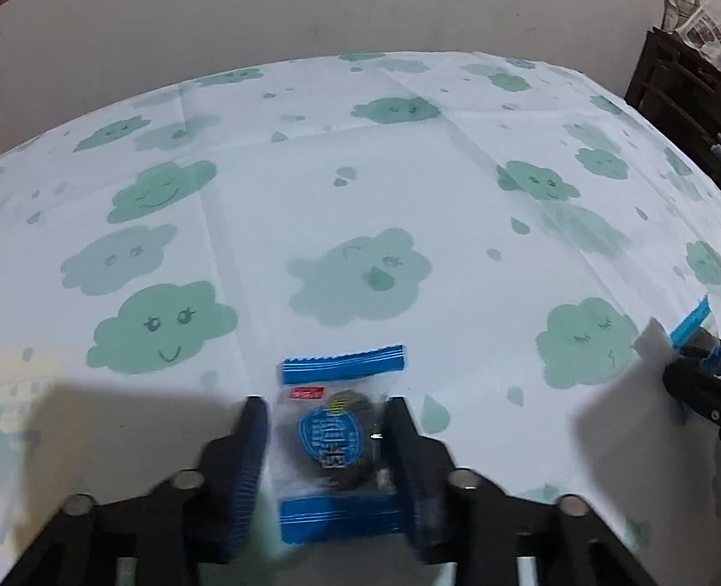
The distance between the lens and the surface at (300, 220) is 18.2cm.
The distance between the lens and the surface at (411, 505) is 7.4cm.
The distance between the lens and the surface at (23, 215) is 17.8cm.
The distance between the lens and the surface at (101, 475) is 10.0cm.
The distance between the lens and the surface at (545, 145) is 26.0cm.
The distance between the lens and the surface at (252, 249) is 16.8cm.
